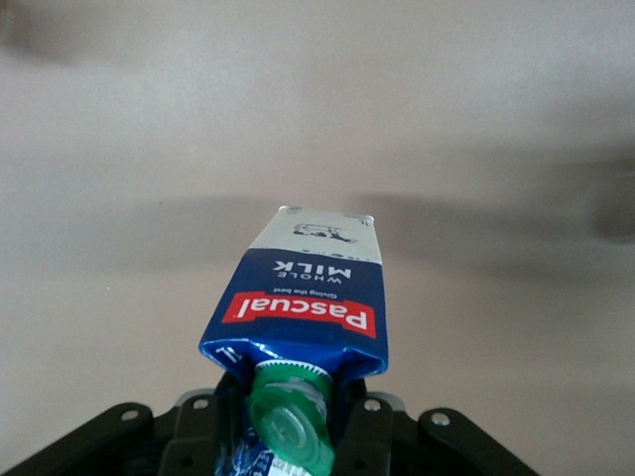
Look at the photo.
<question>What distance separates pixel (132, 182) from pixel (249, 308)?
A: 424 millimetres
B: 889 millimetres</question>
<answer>A</answer>
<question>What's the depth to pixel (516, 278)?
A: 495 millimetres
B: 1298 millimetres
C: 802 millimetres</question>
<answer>A</answer>
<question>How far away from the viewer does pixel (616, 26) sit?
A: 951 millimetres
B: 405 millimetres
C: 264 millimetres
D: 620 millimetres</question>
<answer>B</answer>
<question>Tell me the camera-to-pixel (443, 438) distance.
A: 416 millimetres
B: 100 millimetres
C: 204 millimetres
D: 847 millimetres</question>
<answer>B</answer>
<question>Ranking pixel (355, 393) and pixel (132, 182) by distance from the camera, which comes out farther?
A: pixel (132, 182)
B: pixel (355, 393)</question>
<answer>A</answer>
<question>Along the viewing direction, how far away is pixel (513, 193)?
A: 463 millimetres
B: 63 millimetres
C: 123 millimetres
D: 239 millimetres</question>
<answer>A</answer>
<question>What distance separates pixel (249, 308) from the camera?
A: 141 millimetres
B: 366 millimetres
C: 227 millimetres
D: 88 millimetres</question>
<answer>A</answer>
